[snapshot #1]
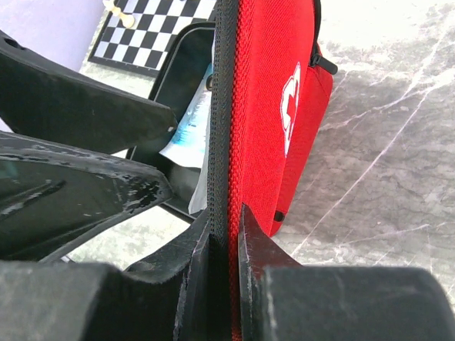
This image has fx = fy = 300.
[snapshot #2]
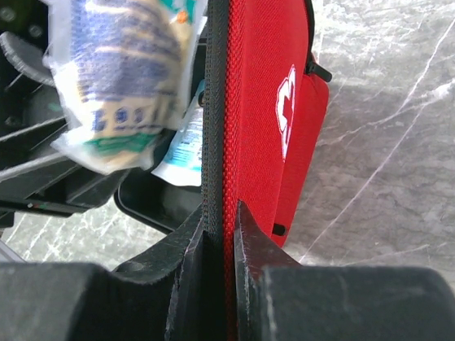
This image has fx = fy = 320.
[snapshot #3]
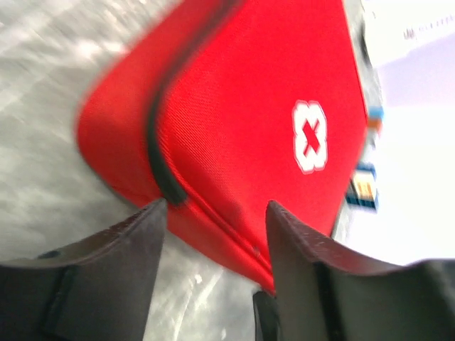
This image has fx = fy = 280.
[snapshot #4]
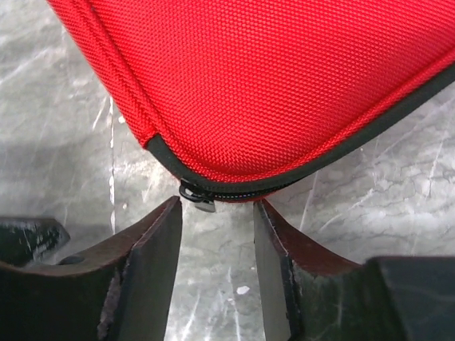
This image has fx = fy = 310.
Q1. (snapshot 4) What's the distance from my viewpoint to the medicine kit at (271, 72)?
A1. 12.4 cm.

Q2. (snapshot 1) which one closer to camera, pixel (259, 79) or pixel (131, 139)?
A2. Pixel (259, 79).

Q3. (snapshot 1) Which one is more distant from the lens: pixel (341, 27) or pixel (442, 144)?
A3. Pixel (341, 27).

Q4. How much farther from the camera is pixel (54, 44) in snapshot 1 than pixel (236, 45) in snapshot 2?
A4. 59.7 cm.

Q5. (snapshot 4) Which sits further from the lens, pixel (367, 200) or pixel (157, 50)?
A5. Pixel (367, 200).

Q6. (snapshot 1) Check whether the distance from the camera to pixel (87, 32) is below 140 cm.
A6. Yes.

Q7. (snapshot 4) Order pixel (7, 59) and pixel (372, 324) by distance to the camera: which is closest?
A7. Pixel (372, 324).

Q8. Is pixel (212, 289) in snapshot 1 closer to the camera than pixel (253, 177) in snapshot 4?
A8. Yes.

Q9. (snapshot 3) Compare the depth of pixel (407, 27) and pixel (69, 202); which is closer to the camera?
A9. Pixel (69, 202).

